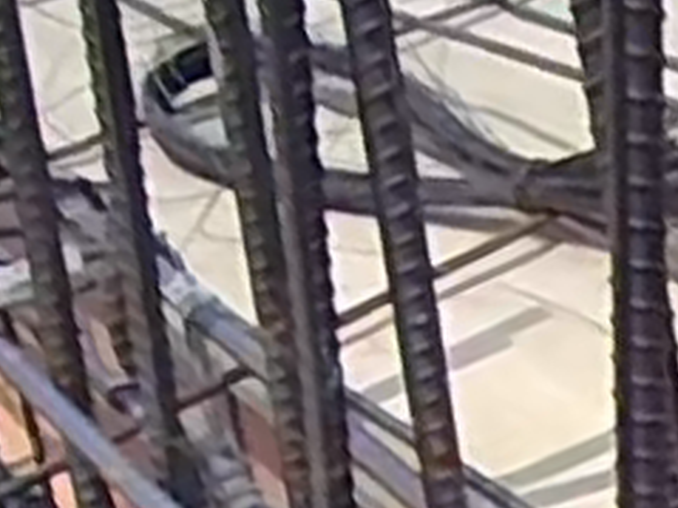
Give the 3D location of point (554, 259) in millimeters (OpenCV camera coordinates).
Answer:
(100, 3, 774)

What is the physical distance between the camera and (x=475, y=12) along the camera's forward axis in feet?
3.44

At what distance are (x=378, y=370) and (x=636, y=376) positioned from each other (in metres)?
0.38

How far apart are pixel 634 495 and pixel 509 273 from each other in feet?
1.41

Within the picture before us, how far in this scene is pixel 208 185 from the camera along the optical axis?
854 mm

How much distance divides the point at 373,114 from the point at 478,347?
0.32 metres

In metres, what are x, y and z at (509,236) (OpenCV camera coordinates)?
(0.080, -0.008, 0.781)

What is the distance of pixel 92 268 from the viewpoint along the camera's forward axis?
650mm

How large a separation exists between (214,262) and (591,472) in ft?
0.69

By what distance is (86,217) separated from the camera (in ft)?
2.33

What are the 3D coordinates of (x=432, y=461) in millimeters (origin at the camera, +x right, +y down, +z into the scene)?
(26, 57, 465)

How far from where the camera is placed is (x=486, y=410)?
71.5 cm

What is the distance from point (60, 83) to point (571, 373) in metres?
0.29

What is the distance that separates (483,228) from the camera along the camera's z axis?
783 mm

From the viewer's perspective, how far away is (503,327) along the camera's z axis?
28.56 inches

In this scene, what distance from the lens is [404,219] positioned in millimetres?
427

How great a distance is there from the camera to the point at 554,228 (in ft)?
2.59
